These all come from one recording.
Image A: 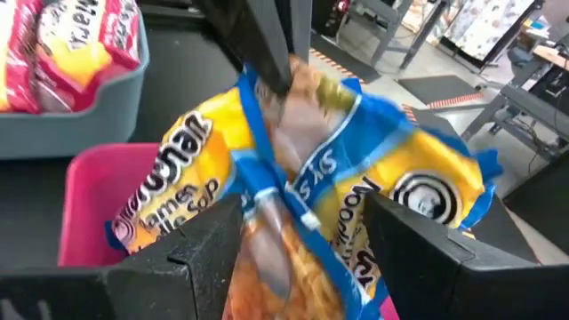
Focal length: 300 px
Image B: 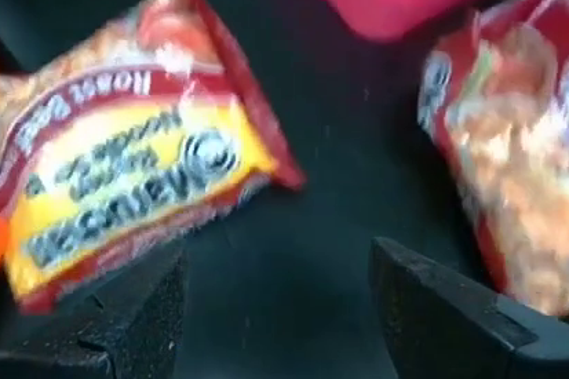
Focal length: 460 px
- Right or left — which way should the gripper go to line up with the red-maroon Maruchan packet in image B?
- right
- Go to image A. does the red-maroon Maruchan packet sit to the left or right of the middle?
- left
